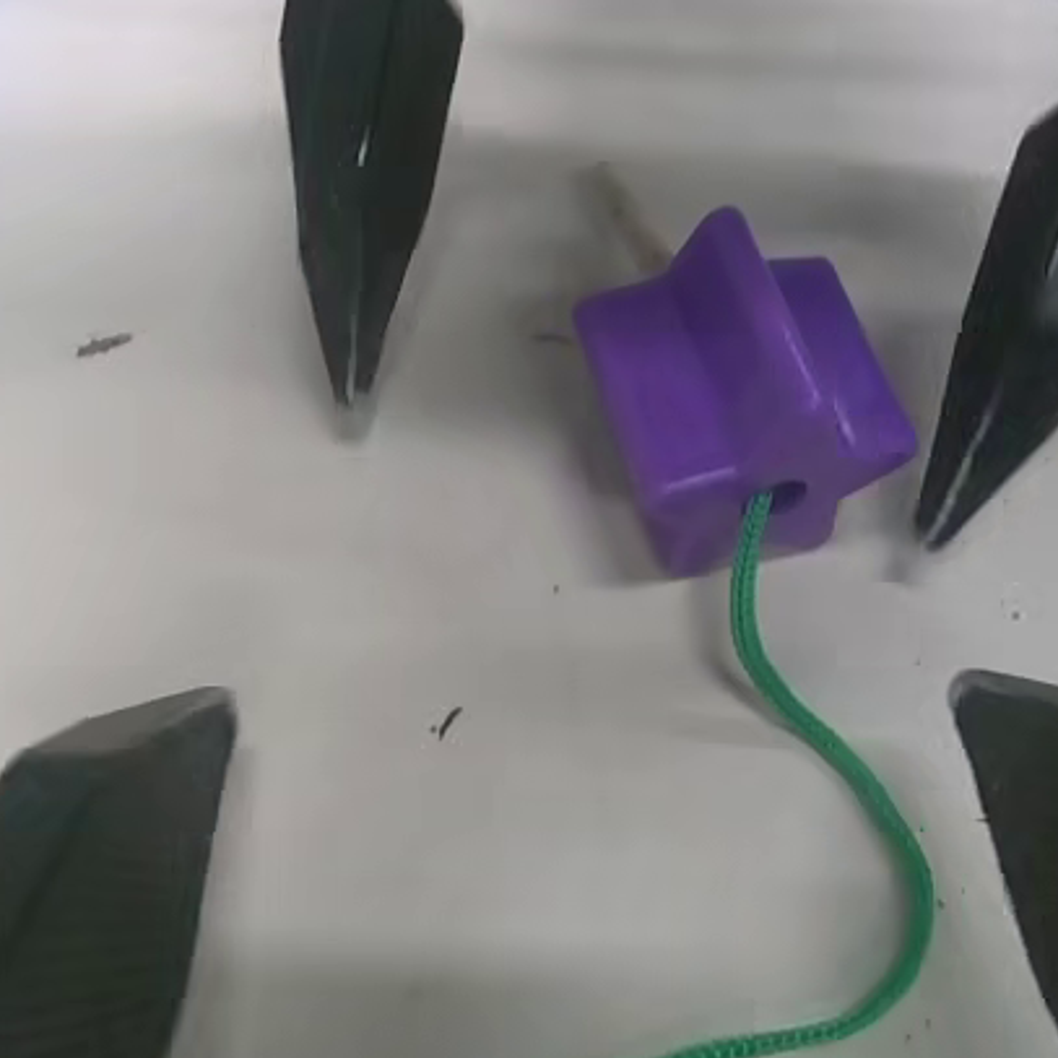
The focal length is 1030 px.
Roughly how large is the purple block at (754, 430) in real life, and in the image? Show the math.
Physical span ~ 3.9 cm
Endpoints: (670, 262), (813, 548)
Span in the image = sqrt((813 - 670)**2 + (548 - 262)**2) = 320 px
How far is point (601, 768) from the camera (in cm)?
11.7
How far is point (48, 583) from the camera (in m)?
0.12
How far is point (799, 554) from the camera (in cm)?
13.1
